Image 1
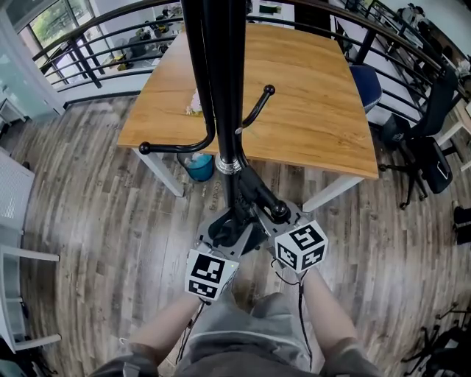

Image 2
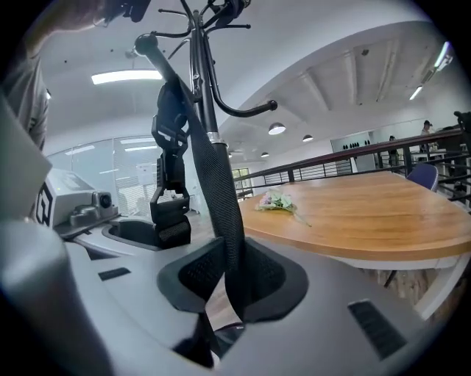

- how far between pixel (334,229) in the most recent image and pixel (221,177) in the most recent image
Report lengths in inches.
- In the real scene, pixel (334,229) in the most recent image and pixel (221,177) in the most recent image are separated by 10.6 in, point to point.
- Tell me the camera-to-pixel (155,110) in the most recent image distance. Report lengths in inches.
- Pixel (155,110) in the most recent image appears at a camera distance of 88.2 in.
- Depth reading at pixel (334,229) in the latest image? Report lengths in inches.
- Measured from the camera, pixel (334,229) in the latest image is 7.5 in away.
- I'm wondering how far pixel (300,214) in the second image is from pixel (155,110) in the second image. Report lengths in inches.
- Going straight from pixel (155,110) in the second image to pixel (300,214) in the second image covers 144.2 in.
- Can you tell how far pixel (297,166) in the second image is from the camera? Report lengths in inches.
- Relative to the camera, pixel (297,166) in the second image sits at a depth of 46.6 in.
